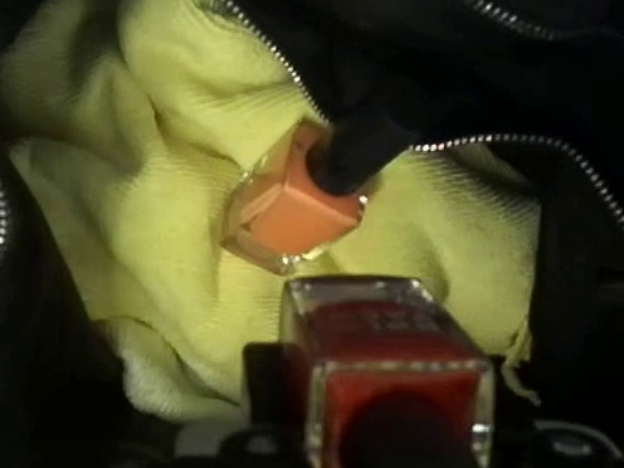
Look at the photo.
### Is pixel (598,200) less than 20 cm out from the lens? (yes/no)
no

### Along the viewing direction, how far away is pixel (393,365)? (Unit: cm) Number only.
13.8

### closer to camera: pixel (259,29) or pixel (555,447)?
pixel (555,447)

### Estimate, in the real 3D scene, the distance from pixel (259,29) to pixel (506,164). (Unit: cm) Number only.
10.3

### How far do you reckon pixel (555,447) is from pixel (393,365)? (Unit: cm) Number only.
2.5

